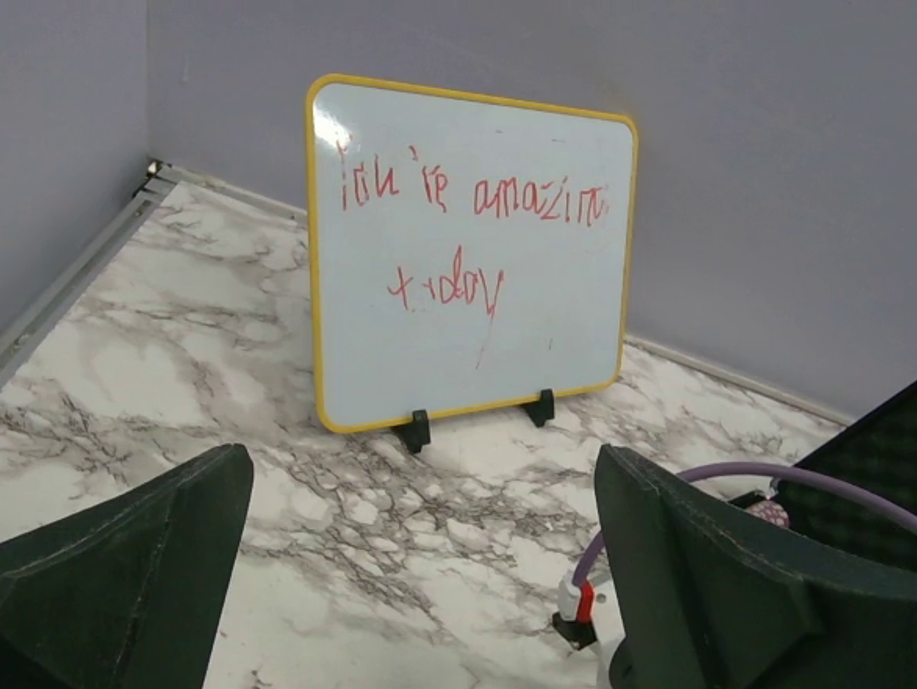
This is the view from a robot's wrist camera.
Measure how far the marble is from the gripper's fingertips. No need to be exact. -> 0.35 m
